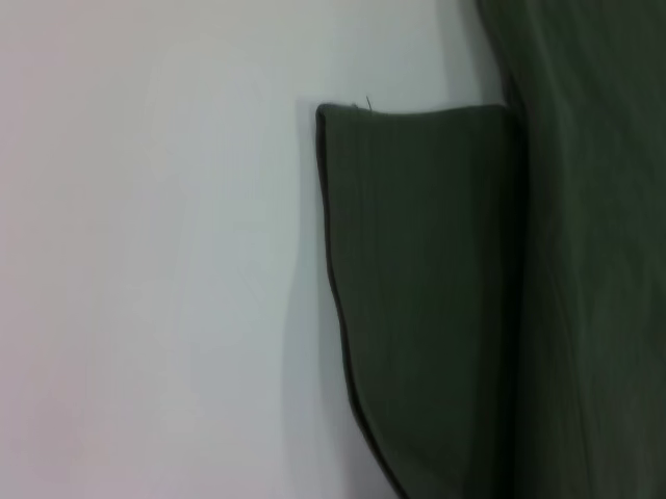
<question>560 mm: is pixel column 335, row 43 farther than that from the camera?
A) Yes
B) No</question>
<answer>B</answer>
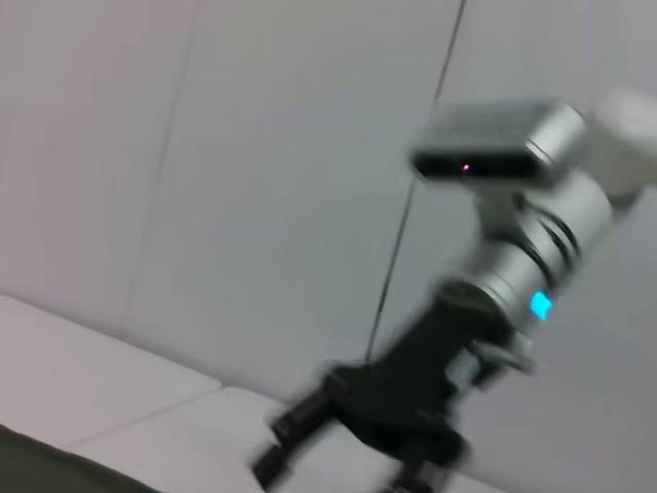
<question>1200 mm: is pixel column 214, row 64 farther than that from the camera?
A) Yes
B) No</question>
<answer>B</answer>
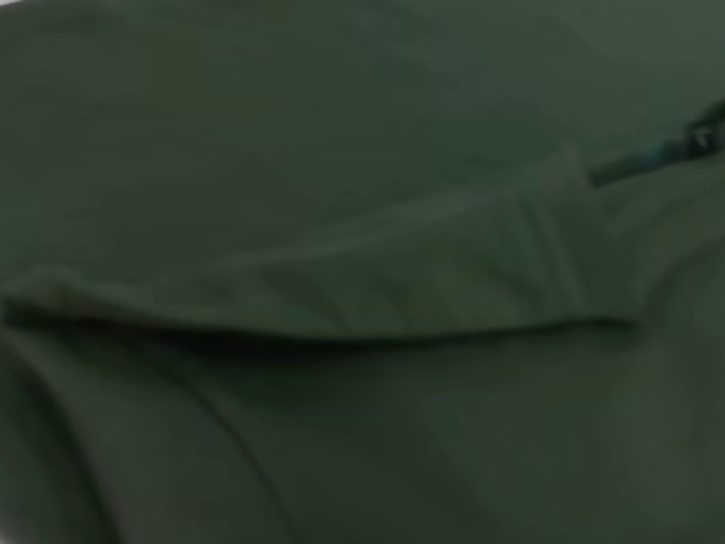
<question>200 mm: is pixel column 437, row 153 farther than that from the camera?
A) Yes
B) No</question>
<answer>A</answer>
